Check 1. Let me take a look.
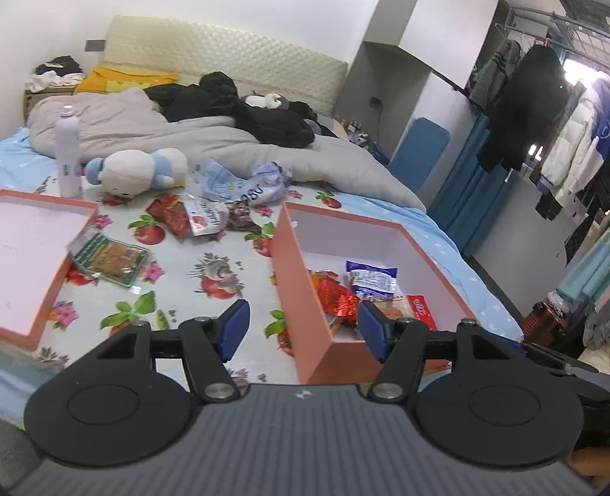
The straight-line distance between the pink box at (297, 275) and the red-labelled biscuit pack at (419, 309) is 0.265 m.
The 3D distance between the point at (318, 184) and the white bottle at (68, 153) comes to 0.796 m.
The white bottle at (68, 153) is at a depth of 0.405 m.
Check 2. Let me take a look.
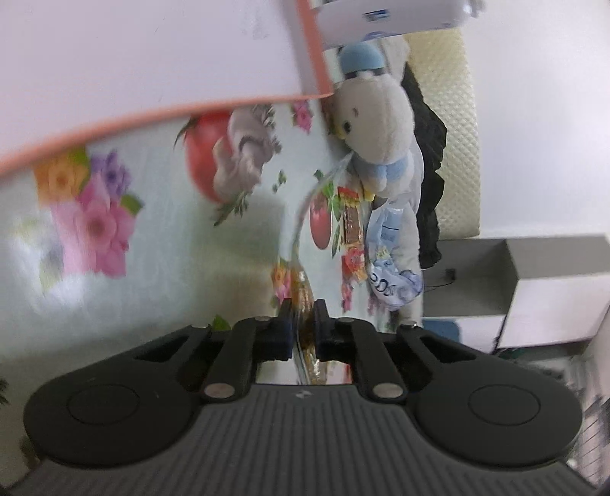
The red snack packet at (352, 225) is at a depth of 0.429 m.
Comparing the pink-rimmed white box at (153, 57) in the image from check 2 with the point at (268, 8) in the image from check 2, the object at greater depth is the point at (268, 8) in the image from check 2.
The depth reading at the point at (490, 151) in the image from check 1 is 1.304 m.
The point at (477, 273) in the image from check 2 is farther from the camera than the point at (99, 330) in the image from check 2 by 1.968 m.
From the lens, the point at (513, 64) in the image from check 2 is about 1.219 m away.
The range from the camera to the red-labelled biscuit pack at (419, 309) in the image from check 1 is 0.521 m.
